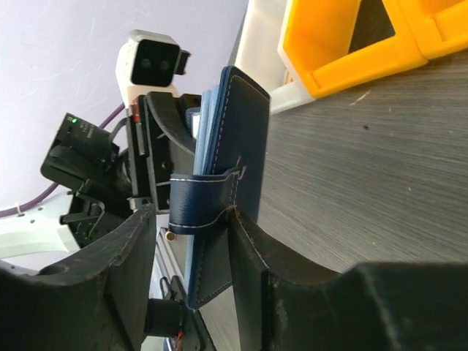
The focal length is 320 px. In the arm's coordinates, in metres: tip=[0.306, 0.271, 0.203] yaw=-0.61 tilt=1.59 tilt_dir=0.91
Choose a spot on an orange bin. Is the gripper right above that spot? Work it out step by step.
Orange bin: pixel (453, 25)
Where the gripper would land: (444, 284)
Error right in the picture ≈ 0.109 m
Error up in the picture ≈ 0.124 m
Picture right, in the arm's axes = (cos(yaw), sin(yaw)) = (cos(-0.61), sin(-0.61)) = (0.820, -0.573)
Picture up, in the arm's axes = (-sin(yaw), cos(yaw)) = (0.573, 0.820)
Move = error right · picture right + error up · picture up = 0.109 · (0.820, -0.573) + 0.124 · (0.573, 0.820) = (0.160, 0.039) m
Target = tip + move = (0.306, 0.271) + (0.160, 0.039) = (0.466, 0.310) m
Distance to move = √(0.160² + 0.039²) = 0.165 m
Lined up (within 0.02 m)? 0.165 ≥ 0.02, so no
